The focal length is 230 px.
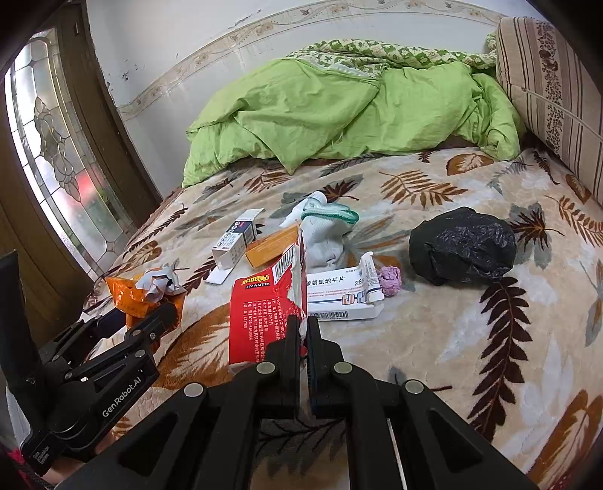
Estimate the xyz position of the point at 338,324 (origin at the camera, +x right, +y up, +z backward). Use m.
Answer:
(0.038, -0.061, -0.209)

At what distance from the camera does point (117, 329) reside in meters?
0.153

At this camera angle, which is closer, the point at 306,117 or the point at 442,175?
the point at 442,175

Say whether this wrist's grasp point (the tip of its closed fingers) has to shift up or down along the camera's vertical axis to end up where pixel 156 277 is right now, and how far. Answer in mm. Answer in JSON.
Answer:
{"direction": "up", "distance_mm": 23}

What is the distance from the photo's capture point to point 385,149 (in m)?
0.488

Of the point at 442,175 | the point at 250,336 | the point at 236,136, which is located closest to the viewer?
the point at 250,336

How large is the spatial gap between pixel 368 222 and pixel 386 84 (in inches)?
18.12

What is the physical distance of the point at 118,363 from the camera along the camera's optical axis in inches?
3.59

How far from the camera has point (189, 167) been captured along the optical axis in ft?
2.324

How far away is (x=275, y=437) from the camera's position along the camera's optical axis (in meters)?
0.139

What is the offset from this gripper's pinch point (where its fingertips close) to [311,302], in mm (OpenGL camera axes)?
(13, -4, -90)

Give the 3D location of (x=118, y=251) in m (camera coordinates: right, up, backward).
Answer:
(-0.815, 0.036, -0.819)

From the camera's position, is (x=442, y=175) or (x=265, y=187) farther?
(x=265, y=187)

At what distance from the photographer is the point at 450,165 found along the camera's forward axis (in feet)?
1.243

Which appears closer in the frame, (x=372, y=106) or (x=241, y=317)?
(x=241, y=317)

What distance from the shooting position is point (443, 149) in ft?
1.500

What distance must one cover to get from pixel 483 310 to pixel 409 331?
0.259 feet

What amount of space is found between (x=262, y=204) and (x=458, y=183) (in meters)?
0.375

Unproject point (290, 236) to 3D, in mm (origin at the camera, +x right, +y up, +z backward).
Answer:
(-8, 29, -286)

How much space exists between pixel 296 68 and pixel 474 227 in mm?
627

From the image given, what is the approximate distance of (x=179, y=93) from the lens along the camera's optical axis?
748 mm

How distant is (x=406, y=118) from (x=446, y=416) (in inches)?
23.95

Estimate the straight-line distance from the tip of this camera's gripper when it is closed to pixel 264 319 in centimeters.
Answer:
2.5

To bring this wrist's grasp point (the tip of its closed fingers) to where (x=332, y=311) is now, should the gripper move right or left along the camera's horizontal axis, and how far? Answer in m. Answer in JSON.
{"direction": "right", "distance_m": 0.030}

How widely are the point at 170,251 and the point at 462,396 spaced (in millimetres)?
506

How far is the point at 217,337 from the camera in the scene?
23.4cm

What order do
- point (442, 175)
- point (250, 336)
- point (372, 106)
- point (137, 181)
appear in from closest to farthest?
point (250, 336) < point (442, 175) < point (372, 106) < point (137, 181)
